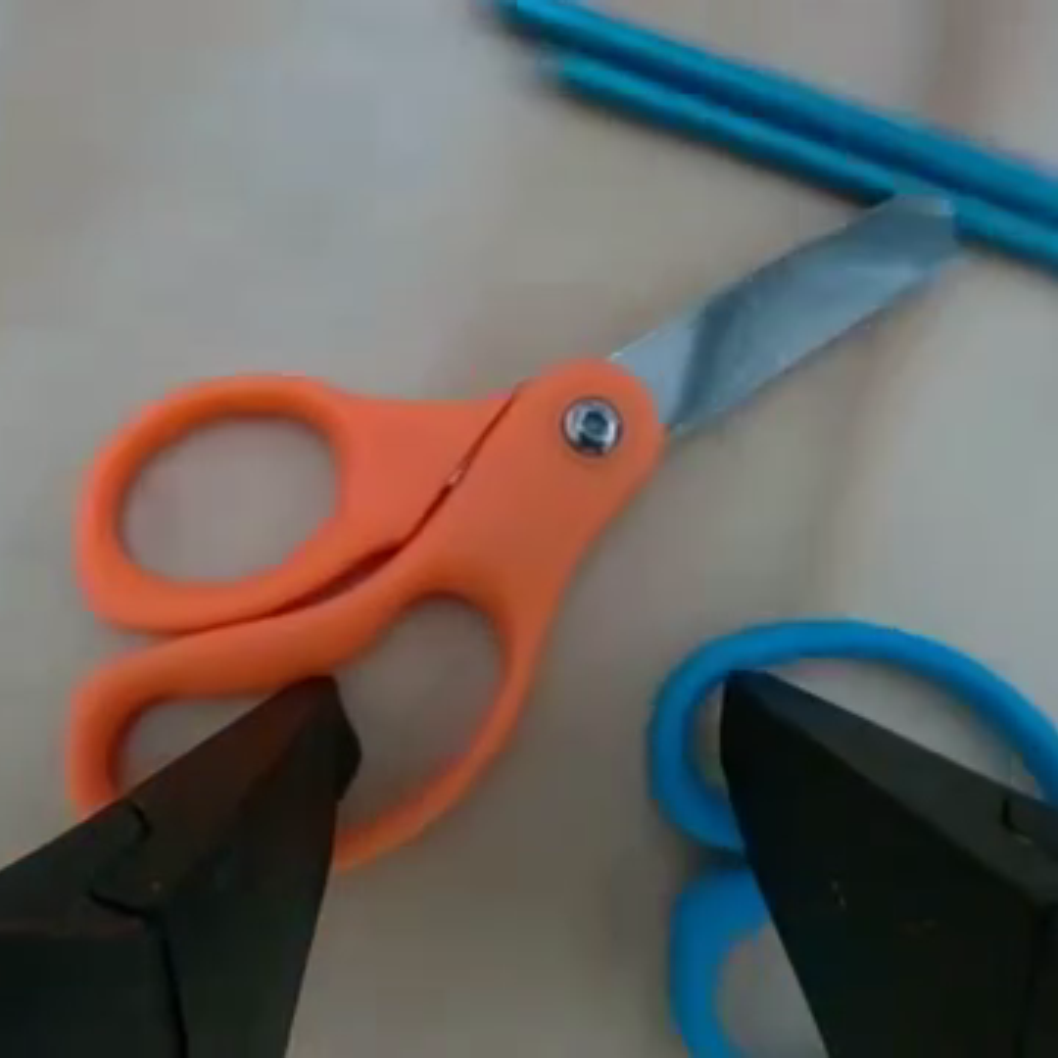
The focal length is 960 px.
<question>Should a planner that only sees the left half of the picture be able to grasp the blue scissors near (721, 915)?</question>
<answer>No.</answer>
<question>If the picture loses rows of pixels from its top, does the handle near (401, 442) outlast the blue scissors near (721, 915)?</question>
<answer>No.</answer>
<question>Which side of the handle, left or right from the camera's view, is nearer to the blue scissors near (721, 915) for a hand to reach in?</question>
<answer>Right.</answer>
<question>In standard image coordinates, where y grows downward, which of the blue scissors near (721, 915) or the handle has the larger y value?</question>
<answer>The blue scissors.</answer>
